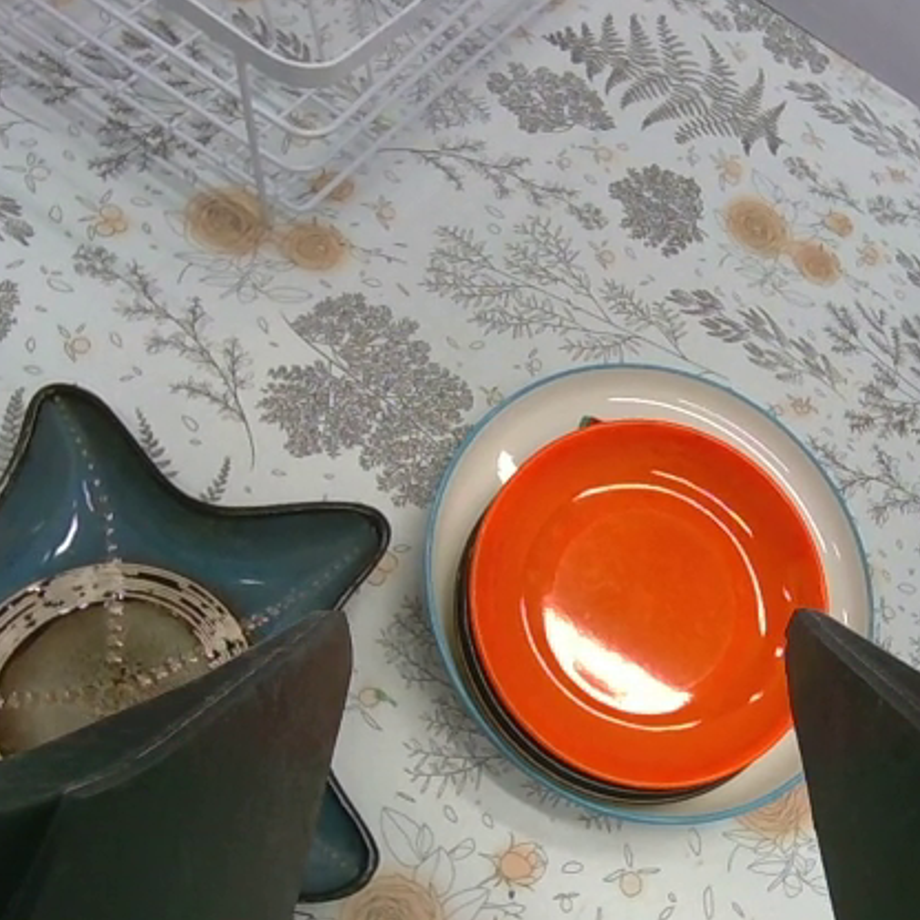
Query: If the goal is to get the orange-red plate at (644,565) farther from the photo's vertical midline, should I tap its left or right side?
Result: left
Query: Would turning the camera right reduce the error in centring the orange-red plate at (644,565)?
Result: yes
